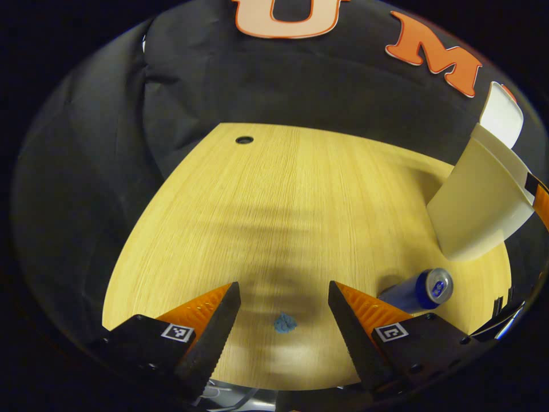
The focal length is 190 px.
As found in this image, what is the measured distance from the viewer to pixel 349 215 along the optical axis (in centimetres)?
30.2

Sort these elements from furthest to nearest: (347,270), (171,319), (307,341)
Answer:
(347,270) → (307,341) → (171,319)

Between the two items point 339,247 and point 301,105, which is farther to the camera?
point 301,105

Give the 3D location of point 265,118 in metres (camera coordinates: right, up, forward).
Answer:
(-0.033, 0.335, 0.551)

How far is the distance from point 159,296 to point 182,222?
0.140 m

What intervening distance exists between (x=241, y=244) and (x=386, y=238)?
0.777 ft

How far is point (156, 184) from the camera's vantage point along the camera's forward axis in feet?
1.852

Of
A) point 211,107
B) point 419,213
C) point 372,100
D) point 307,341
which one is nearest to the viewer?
point 307,341

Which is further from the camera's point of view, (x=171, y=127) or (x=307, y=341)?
(x=171, y=127)

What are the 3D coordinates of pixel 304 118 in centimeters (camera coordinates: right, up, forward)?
(9.4, 32.5, 53.2)

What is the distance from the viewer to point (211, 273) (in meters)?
0.218

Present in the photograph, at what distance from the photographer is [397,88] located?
0.328 metres

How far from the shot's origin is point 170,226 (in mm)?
264

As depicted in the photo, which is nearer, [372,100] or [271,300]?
[271,300]

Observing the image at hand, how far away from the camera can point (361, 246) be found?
0.830 ft

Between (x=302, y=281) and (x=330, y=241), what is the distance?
8.3 cm

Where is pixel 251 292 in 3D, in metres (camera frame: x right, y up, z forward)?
(-0.029, -0.121, 0.204)

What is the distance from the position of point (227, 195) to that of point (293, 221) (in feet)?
0.430

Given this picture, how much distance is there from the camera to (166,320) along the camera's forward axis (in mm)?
77

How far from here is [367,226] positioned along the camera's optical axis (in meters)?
0.282

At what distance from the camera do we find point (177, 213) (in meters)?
0.284

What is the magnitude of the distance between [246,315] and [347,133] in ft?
2.068

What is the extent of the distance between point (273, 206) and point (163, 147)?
0.497m
